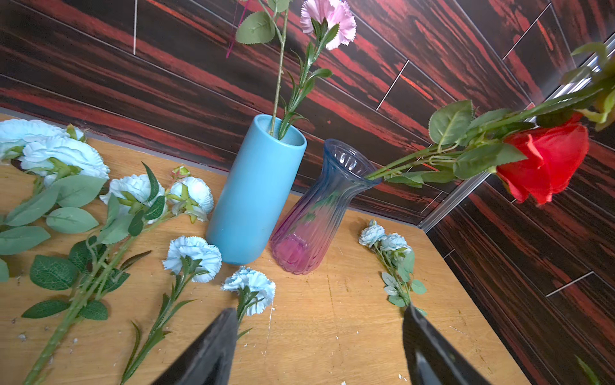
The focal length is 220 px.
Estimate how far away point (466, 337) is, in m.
0.51
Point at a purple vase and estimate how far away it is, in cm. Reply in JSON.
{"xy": [299, 242], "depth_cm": 35.7}
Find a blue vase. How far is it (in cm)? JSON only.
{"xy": [267, 161], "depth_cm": 25.6}
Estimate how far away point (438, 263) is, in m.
0.69
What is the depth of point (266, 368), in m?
0.27
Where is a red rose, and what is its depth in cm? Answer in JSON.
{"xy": [556, 147], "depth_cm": 17.0}
